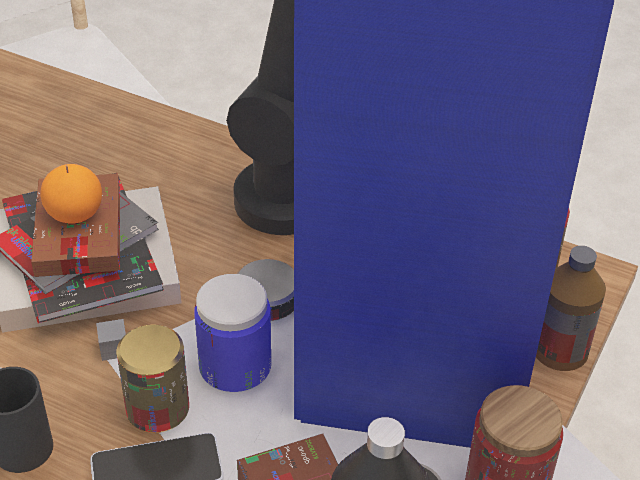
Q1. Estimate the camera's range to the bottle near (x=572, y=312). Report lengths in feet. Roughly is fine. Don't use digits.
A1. Four feet

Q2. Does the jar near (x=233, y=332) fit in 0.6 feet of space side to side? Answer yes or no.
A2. Yes

